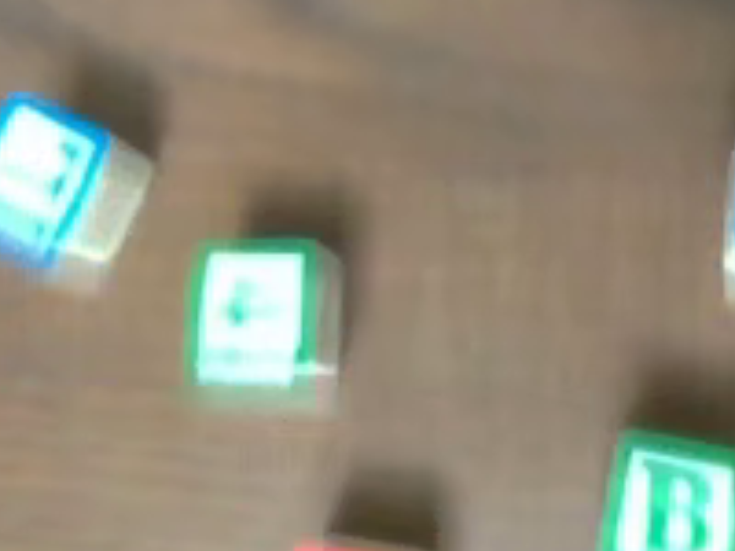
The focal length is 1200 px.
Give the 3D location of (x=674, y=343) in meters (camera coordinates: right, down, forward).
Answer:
(0.077, 0.017, 0.292)

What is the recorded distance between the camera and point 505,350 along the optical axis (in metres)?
0.299

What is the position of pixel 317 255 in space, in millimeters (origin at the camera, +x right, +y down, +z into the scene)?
(-11, -4, 286)

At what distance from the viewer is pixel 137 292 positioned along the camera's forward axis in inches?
12.62

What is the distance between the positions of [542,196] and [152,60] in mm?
111

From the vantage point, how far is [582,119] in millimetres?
304

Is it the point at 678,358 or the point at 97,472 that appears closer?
the point at 678,358

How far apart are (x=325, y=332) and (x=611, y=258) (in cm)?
7.4

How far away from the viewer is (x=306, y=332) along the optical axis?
0.916 feet

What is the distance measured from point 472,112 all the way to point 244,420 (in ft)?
0.325

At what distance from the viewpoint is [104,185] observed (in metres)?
0.301

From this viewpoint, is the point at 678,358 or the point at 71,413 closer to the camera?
the point at 678,358

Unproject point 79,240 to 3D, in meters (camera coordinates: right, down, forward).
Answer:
(-0.070, -0.008, 0.300)

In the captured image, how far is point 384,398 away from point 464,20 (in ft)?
0.330

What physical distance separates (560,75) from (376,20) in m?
0.051

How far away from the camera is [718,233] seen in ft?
0.962

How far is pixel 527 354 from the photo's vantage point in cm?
29.8

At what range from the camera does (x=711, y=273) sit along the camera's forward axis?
11.50 inches

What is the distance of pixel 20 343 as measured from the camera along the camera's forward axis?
12.78 inches

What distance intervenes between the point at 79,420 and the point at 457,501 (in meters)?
0.102
